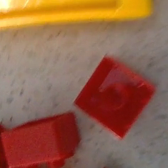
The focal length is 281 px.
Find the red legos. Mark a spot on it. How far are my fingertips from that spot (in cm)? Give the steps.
Where the fingertips would meet: at (113, 157), depth: about 9.3 cm
Red legos: at (115, 96), depth: about 14.5 cm
Ahead = object depth - fingertip depth = 14.5 - 9.3 = 5.2 cm
Right of the fingertips: about 0.2 cm
Down from the fingertips: about -1.3 cm
Distance = sqrt(ahead^2 + right^2 + down^2) = sqrt(5.2^2 + 0.2^2 + (-1.3)^2) = 5.4 cm
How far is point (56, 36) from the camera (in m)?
0.18
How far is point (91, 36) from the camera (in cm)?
17.1
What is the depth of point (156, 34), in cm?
16.3
